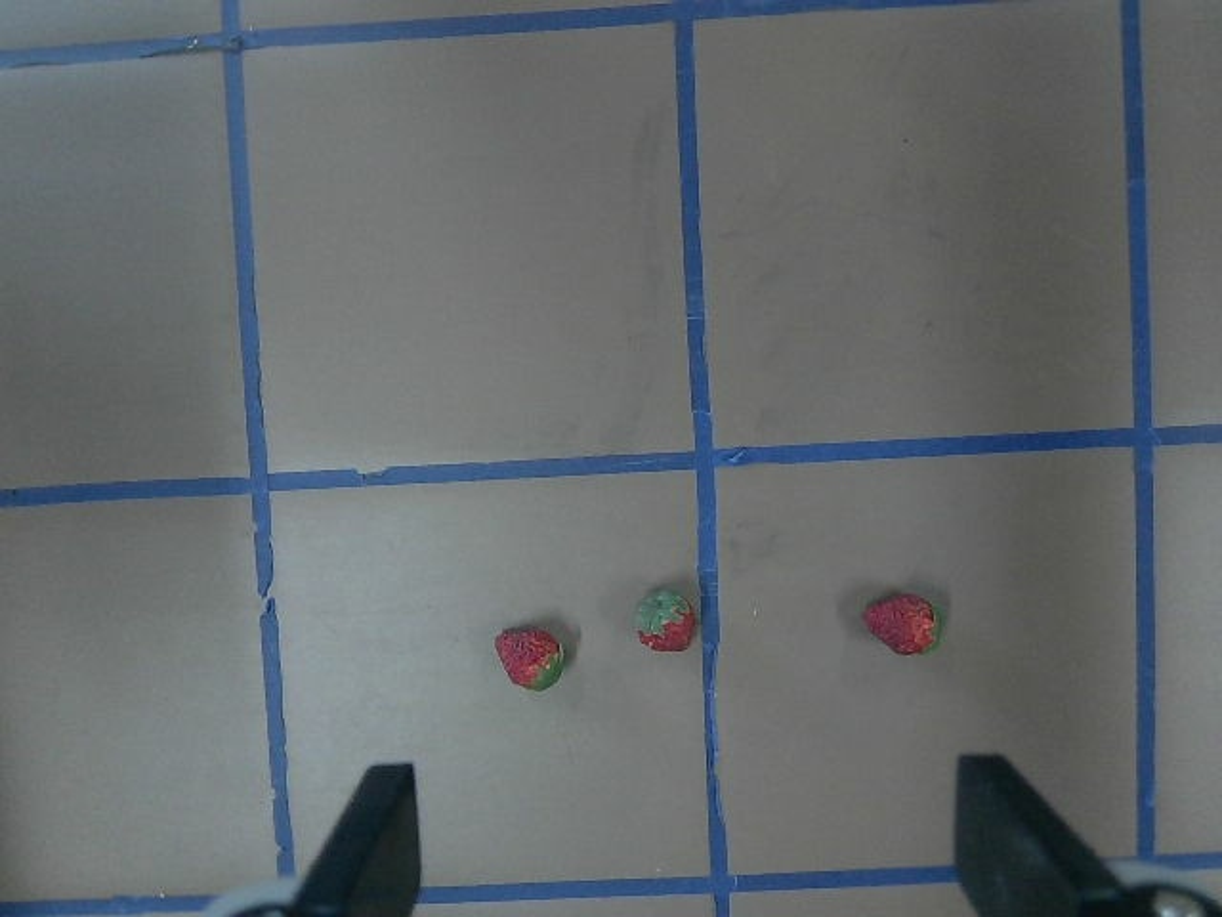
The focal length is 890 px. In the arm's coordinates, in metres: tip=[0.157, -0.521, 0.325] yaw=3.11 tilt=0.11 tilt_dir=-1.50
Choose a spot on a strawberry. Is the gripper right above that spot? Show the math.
Strawberry: at (663, 612)
Spot straight below the gripper: (649, 571)
Offset right in the picture ≈ 0.006 m
Offset up in the picture ≈ -0.019 m
Picture right, in the arm's axes = (cos(yaw), sin(yaw)) = (cos(3.11), sin(3.11)) = (-1.000, 0.032)
Picture up, in the arm's axes = (-sin(yaw), cos(yaw)) = (-0.032, -1.000)
Move = offset right × picture right + offset up × picture up = 0.006 × (-1.000, 0.032) + (-0.019) × (-0.032, -1.000) = (-0.005, 0.019) m
Goal = tip + move = (0.157, -0.521) + (-0.005, 0.019) = (0.152, -0.502) m
Distance to move = √((-0.005)² + 0.019²) = 0.01965 m
Lined up (within 0.02 m)? 0.01965 < 0.02, so yes
